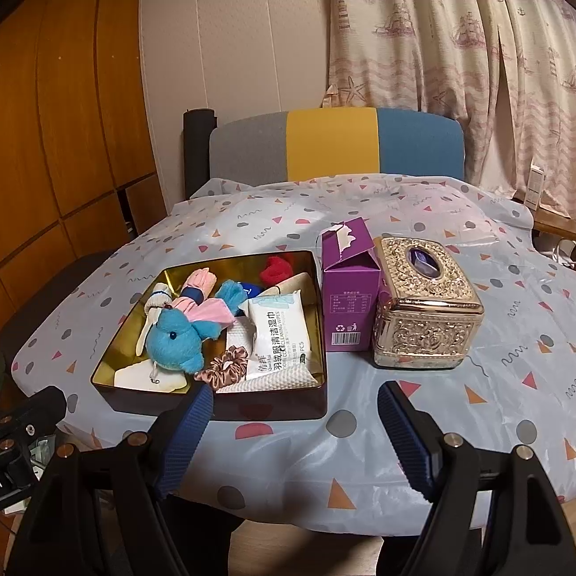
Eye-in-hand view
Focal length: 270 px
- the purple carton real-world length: 16.1 cm
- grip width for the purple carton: 6.0 cm
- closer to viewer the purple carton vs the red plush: the purple carton
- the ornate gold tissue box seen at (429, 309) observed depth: 24.8 cm
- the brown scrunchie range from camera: 27.9 cm
